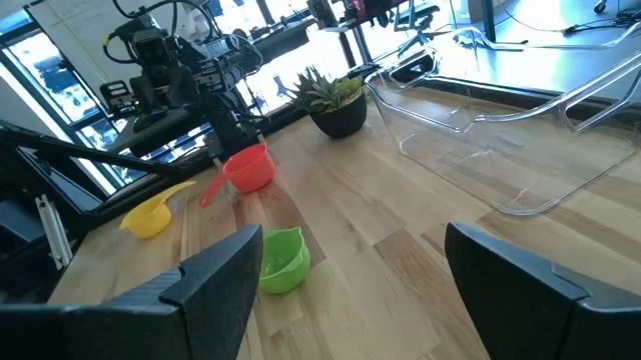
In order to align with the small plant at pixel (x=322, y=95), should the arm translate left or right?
left
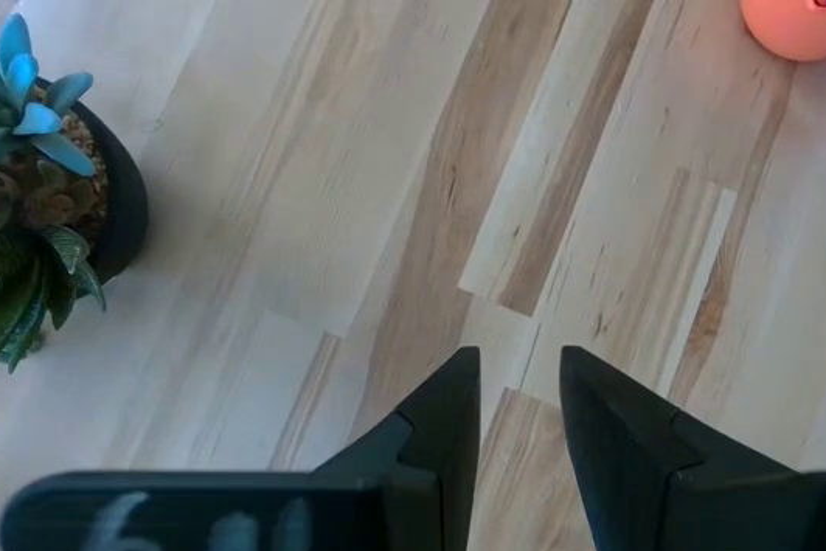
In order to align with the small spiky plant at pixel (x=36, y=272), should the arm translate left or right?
left
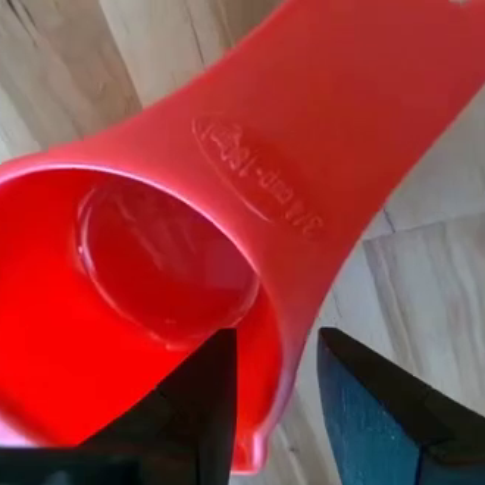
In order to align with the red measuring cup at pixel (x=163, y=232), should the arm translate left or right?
left
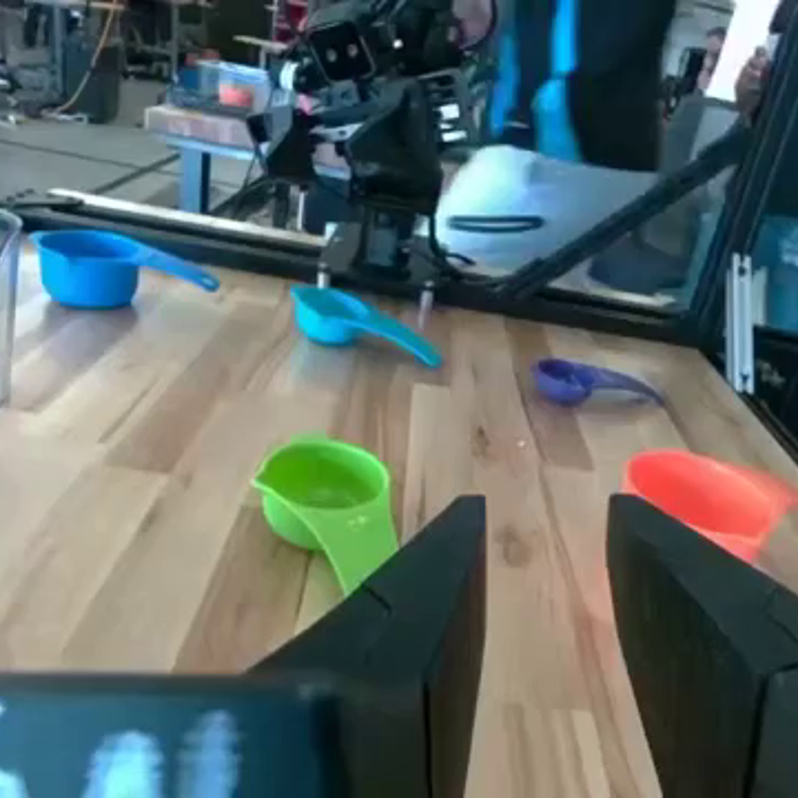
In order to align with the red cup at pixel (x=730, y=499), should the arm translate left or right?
right
